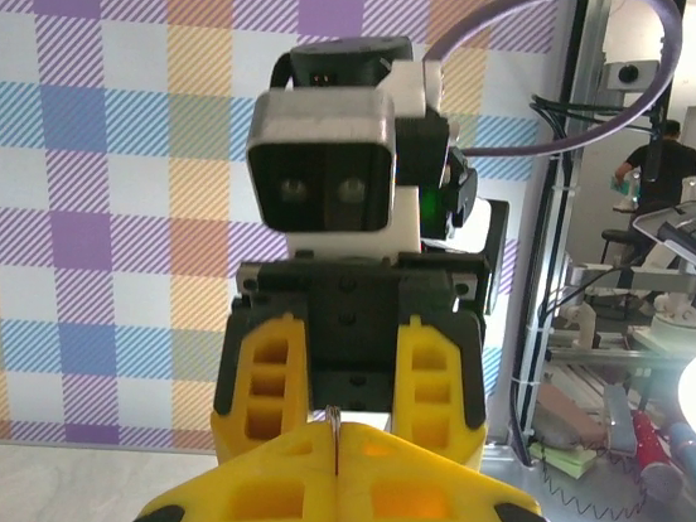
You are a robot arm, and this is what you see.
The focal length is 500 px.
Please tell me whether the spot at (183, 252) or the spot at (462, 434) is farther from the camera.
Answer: the spot at (183, 252)
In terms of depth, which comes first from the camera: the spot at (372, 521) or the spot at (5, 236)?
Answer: the spot at (372, 521)
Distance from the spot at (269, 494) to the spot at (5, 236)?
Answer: 82.0cm
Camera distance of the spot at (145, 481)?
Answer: 66.0cm
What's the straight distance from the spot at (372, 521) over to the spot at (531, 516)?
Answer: 2.0cm
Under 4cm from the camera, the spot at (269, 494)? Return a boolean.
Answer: false
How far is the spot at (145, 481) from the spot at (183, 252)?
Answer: 32.4cm
